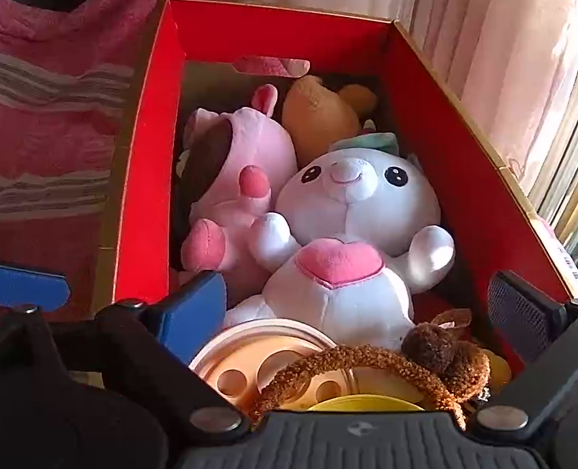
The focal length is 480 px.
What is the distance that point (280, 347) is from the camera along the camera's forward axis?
26.0cm

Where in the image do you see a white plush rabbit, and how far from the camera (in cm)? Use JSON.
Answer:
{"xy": [354, 234], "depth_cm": 35.0}

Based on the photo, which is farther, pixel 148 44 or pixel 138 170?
pixel 148 44

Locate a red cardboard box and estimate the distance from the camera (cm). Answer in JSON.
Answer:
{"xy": [144, 155], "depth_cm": 31.2}

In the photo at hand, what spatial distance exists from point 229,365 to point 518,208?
0.212 metres

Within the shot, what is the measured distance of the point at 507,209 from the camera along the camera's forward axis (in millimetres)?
318

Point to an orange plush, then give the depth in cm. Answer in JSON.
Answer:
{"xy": [321, 116], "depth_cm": 45.9}

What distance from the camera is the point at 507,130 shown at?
0.692 metres

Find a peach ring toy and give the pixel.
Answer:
(255, 364)

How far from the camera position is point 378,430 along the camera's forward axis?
2.32 inches

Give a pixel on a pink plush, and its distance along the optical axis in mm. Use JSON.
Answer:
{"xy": [229, 194], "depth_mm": 399}

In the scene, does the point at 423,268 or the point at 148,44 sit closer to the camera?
the point at 423,268

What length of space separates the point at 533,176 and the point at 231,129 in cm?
56.1

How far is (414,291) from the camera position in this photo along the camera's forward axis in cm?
34.0

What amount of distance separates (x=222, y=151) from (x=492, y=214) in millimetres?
230

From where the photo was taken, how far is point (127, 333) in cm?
8.6

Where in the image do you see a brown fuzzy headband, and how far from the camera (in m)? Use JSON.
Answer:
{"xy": [380, 364], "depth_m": 0.261}

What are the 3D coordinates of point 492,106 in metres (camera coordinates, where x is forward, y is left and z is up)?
(0.686, -0.309, 0.193)

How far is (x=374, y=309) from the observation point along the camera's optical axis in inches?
12.22

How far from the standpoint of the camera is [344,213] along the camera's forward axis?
0.354m

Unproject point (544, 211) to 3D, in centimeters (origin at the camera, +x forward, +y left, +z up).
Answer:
(95.2, -54.3, 3.8)

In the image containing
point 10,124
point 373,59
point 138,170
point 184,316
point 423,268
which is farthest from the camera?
point 10,124

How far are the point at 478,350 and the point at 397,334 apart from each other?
0.181 feet
